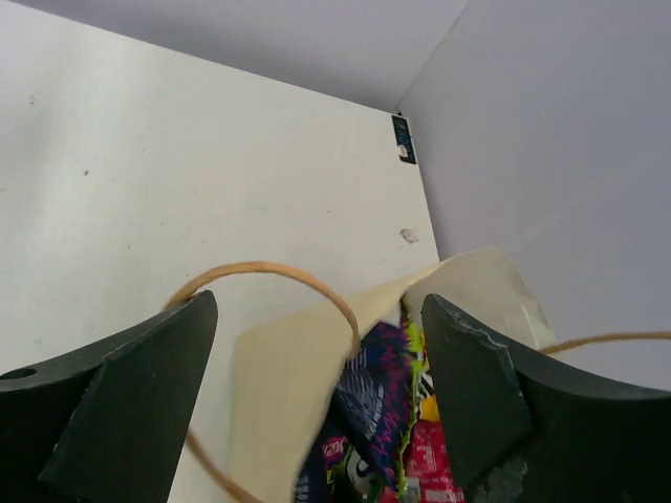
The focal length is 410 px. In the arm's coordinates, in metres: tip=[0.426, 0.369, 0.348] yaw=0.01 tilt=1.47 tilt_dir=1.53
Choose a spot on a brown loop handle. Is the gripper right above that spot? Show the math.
Brown loop handle: pixel (232, 486)
Going straight down, the gripper lands at: (184, 434)
Offset right in the picture ≈ 0.048 m
Offset up in the picture ≈ -0.043 m
Picture right, in the arm's axes = (cos(yaw), sin(yaw)) = (cos(0.01), sin(0.01)) = (1.000, 0.010)
Picture up, in the arm's axes = (-sin(yaw), cos(yaw)) = (-0.010, 1.000)
Move = offset right × picture right + offset up × picture up = 0.048 × (1.000, 0.010) + (-0.043) × (-0.010, 1.000) = (0.048, -0.043) m
Target = tip + move = (0.426, 0.369) + (0.048, -0.043) = (0.474, 0.326) m
Length of the move = √(0.048² + (-0.043)²) = 0.064 m
Lined up (within 0.02 m)? 0.064 ≥ 0.02, so no
